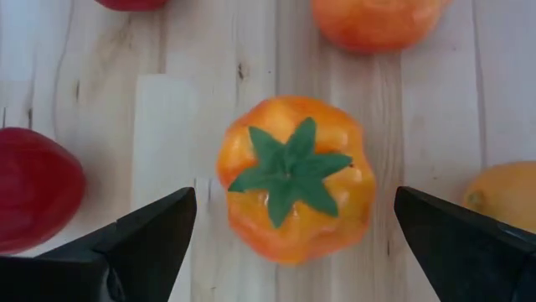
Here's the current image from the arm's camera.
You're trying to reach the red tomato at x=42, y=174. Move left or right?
left
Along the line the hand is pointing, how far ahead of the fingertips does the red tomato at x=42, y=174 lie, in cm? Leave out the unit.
3.1
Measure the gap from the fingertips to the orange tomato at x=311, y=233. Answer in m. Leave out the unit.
0.014
